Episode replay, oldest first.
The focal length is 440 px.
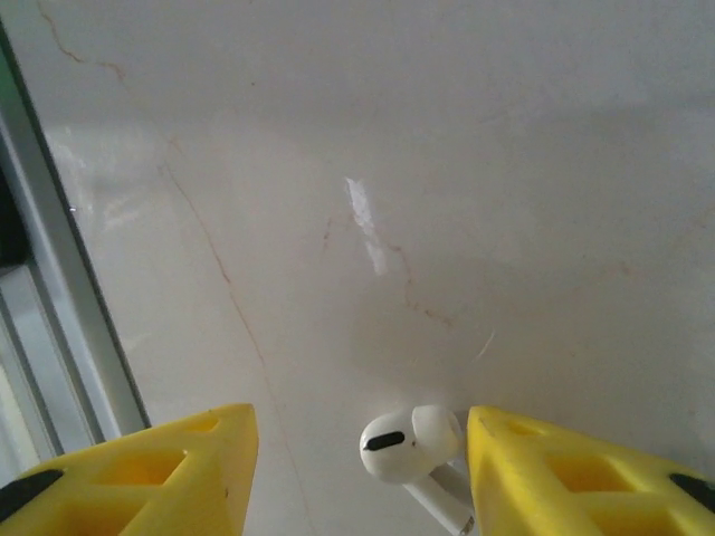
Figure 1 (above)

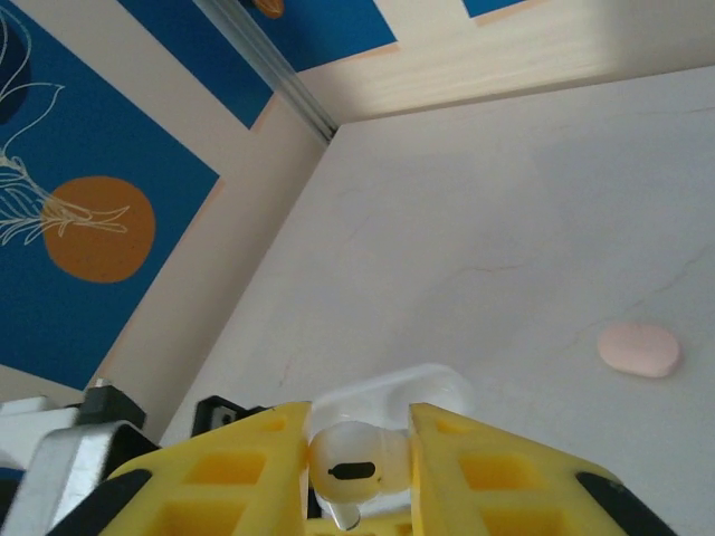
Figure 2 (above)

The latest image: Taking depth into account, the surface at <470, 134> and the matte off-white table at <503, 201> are 0.153 m apart.
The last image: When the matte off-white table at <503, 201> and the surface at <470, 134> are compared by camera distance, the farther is the surface at <470, 134>.
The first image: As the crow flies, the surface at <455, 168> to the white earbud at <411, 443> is 0.060 m.
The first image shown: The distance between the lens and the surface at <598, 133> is 0.077 m.
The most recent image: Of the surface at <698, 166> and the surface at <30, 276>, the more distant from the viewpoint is the surface at <30, 276>.
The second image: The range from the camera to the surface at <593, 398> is 0.381 m.
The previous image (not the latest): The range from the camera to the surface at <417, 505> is 0.109 m.
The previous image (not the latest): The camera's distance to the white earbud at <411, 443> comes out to 0.095 m.
